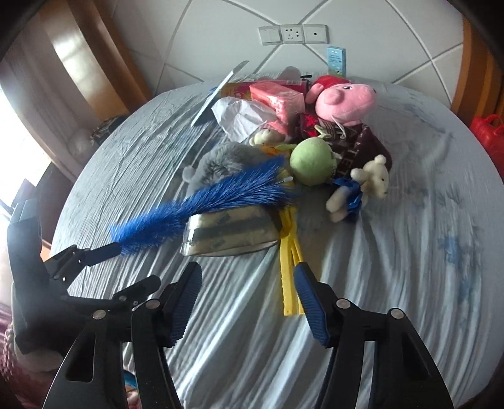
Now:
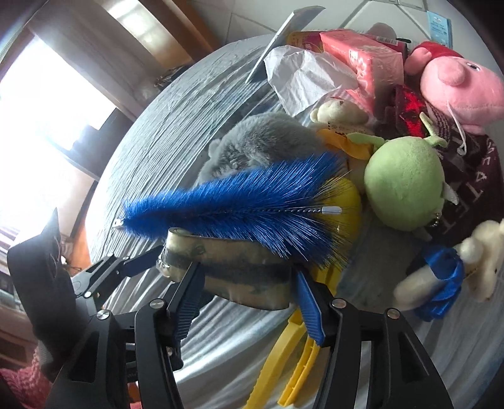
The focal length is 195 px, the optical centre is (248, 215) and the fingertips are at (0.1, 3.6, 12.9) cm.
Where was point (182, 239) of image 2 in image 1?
[210, 215]
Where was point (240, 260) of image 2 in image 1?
[253, 216]
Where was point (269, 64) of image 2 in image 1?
[217, 111]
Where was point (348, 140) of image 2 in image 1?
[277, 149]
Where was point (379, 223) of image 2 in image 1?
[305, 186]
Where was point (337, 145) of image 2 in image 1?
[273, 152]
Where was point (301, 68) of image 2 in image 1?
[239, 112]
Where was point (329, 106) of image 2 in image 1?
[262, 133]
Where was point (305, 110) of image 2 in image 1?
[245, 139]
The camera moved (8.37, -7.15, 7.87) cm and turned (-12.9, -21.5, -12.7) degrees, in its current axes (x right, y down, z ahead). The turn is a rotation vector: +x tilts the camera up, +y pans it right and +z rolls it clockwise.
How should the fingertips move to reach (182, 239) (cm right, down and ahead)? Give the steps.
In image 1: (210, 215)
Lens distortion: small
Without the rotation = (210, 215) rotated by (12.9, 21.5, 12.7) degrees = (290, 170)
Shift in x = 290 - 182 = 108 px
Pixels from centre = 290 - 248 = 42 px
Depth = (focal length × move right - pixels from centre × move ahead) / shift = (195 × 8.37 - 42 × 7.87) / 108 = (1632.15 - 330.54) / 108 = 1301.61 / 108 = 12.1 cm
Right of the camera ≈ -4.2 cm
Down from the camera ≈ 1.6 cm
From the fingertips = (right, down, depth) - fingertips = (-4.2, 1.6, 12.1) - (0.1, 3.6, 12.9) = (-4.3, -2.0, -0.8) cm
Between the fingers? no
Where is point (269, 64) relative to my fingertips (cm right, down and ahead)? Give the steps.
In image 1: (217, 111)
Lens distortion: too large to triangulate
Estimated depth ≈ 20.1 cm
Right of the camera ≈ 2.9 cm
Down from the camera ≈ -20.0 cm
From the fingertips = (right, down, depth) - fingertips = (2.9, -20.0, 20.1) - (0.1, 3.6, 12.9) = (2.8, -23.6, 7.2) cm
Between the fingers? no
